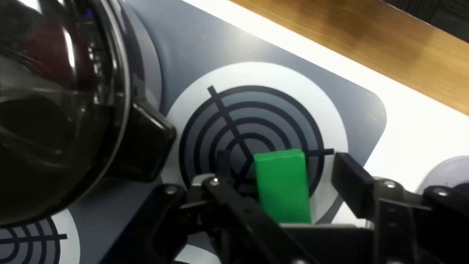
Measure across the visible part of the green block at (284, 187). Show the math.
Actual size ~ 2.9 cm
Edge pixels: (258, 191), (307, 185)
Size in pixels = sqrt((307 - 258)**2 + (191 - 185)**2) = 49 px
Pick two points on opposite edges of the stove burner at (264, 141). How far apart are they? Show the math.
Actual size ~ 9.4 cm
Edge pixels: (183, 130), (333, 151)
Size in pixels = sqrt((333 - 183)**2 + (151 - 130)**2) = 151 px
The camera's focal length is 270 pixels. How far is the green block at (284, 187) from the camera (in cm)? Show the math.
Distance from the camera = focal length * actual size / size in pixels = 270 * 2.9 / 49 = 16.0 cm
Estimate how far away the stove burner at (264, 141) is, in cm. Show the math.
Distance from the camera = focal length * actual size / size in pixels = 270 * 9.4 / 151 = 16.8 cm
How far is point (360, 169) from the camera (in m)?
0.138
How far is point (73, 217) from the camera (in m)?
0.183
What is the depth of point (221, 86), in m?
0.163
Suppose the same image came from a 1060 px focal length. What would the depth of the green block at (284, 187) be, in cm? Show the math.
Distance from the camera = focal length * actual size / size in pixels = 1060 * 2.9 / 49 = 62.7 cm
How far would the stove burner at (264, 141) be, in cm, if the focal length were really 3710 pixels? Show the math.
Distance from the camera = focal length * actual size / size in pixels = 3710 * 9.4 / 151 = 231.0 cm
